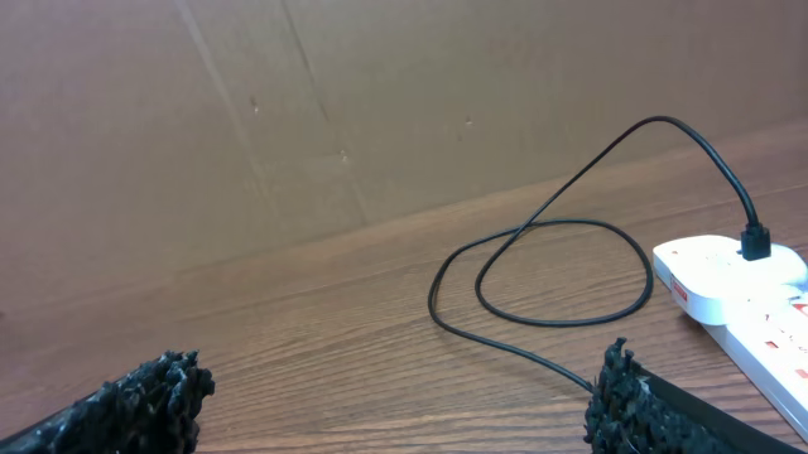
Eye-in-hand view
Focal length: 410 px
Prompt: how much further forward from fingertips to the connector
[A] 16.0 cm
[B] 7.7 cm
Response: A

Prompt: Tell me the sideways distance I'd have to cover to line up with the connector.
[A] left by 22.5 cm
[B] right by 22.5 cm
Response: B

